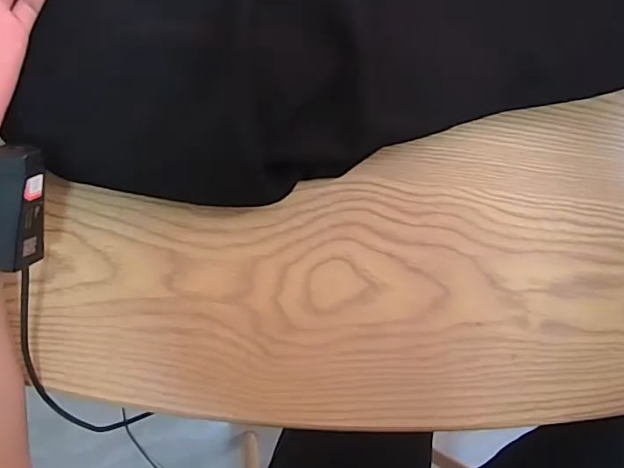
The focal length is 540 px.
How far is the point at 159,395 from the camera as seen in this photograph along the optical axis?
32.9 cm

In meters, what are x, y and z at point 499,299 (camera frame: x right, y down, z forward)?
(0.131, 0.049, 0.363)

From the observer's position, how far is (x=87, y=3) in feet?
1.000

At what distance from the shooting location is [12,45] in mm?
283

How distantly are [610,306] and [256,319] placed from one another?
26.9 centimetres

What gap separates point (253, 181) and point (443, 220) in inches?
5.34

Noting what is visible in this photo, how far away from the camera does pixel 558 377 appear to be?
0.365m

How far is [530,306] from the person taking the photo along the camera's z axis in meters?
0.367

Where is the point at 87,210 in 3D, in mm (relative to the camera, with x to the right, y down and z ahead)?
(-146, -12, 330)

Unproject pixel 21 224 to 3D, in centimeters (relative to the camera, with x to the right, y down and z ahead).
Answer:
(-15.6, 0.0, 26.1)

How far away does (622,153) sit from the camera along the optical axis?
1.284 ft

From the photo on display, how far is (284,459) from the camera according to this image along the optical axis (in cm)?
54.4

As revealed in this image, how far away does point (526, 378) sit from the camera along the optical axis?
0.362 m

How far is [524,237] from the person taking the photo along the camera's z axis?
1.219 ft

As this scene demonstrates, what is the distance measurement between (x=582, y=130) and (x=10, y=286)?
1.411 ft
